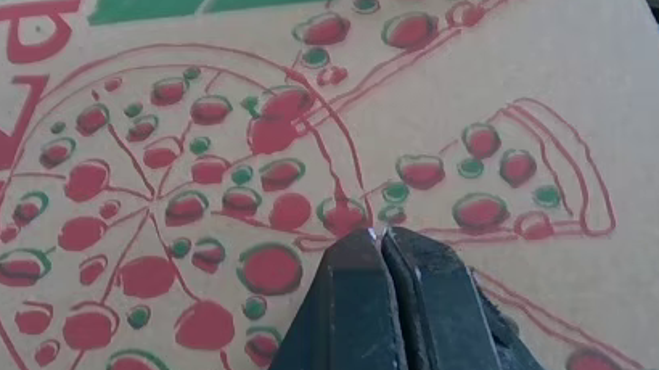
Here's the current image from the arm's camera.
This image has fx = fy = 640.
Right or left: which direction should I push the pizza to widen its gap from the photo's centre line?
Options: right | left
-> right
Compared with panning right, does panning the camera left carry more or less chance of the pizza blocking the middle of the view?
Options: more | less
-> less
